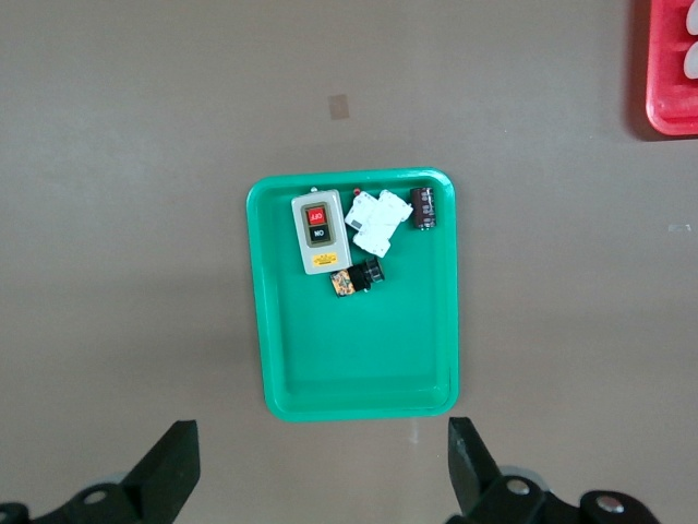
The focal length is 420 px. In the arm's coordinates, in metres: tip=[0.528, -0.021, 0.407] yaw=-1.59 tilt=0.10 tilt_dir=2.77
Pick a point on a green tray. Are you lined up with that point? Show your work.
Green tray: at (374, 354)
Spot straight below the gripper: (354, 260)
Error right in the picture ≈ 0.026 m
Error up in the picture ≈ -0.137 m
Picture right, in the arm's axes = (cos(yaw), sin(yaw)) = (cos(-1.59), sin(-1.59)) = (-0.019, -1.000)
Picture up, in the arm's axes = (-sin(yaw), cos(yaw)) = (1.000, -0.019)
Move = error right × picture right + error up × picture up = 0.026 × (-0.019, -1.000) + (-0.137) × (1.000, -0.019) = (-0.137, -0.023) m
Goal = tip + move = (0.528, -0.021) + (-0.137, -0.023) = (0.391, -0.044) m
Length of the move = √((-0.137)² + (-0.023)²) = 0.139 m
Lined up (within 0.02 m)? 0.139 ≥ 0.02, so no
